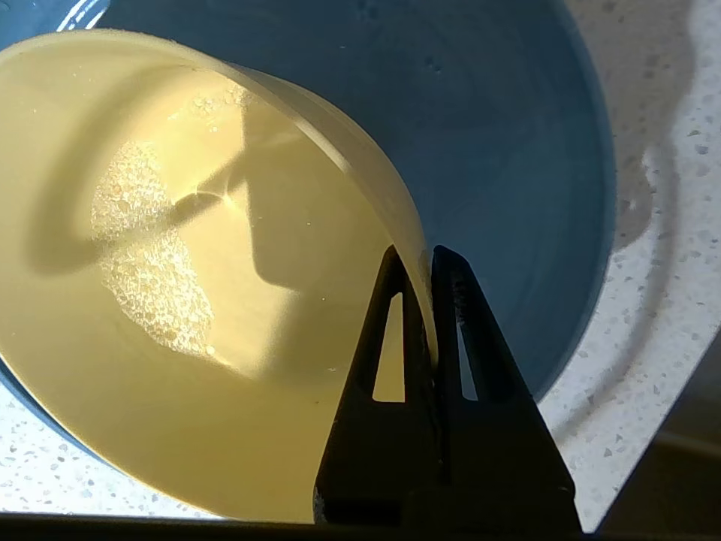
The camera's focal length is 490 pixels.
Question: distance camera the yellow bowl at <139, 285>
Answer: Roughly 16.2cm.

Question: What's the z-distance of the blue plate at <507, 151> from the camera?
Answer: It's about 14.9cm away.

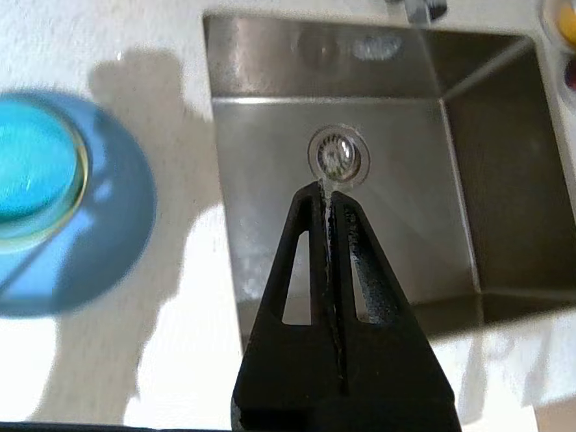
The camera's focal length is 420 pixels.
Question: distance camera the sink basin at <267, 173>
Answer: Roughly 71.6cm.

Question: What's the z-distance of the spot at <99, 321> from the camera?
Answer: It's about 37.8cm away.

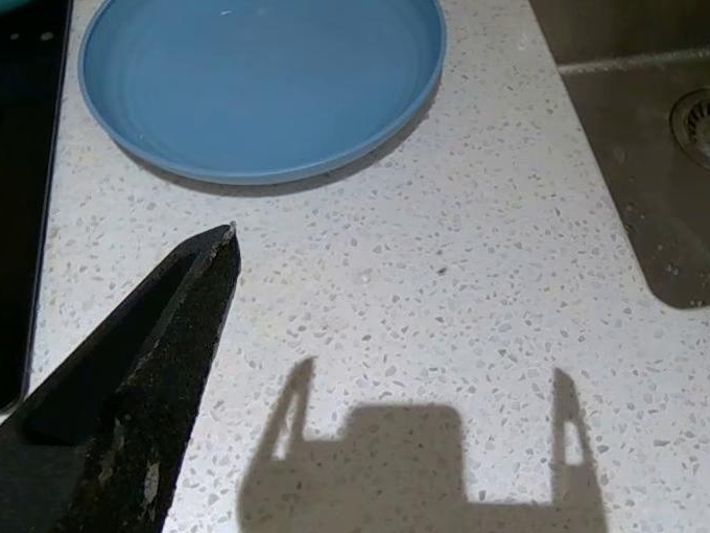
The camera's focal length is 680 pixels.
Question: distance camera the plate at <261, 56>
Answer: Roughly 41.2cm.

Question: What's the z-distance of the spot at <209, 443> from the camera?
Answer: It's about 29.3cm away.

